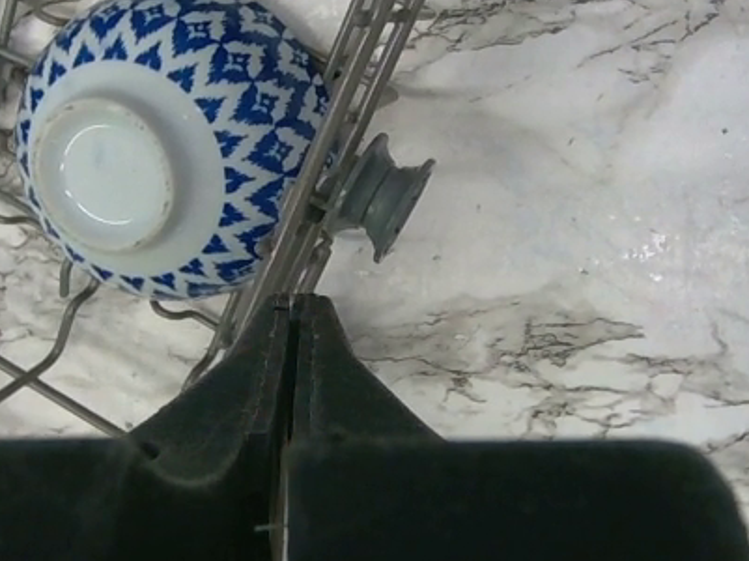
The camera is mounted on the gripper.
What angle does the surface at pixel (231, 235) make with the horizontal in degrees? 29
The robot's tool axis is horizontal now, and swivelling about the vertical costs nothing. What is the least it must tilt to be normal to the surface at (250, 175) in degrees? 57
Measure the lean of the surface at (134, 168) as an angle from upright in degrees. 88
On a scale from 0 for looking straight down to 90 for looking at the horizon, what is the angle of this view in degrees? 24
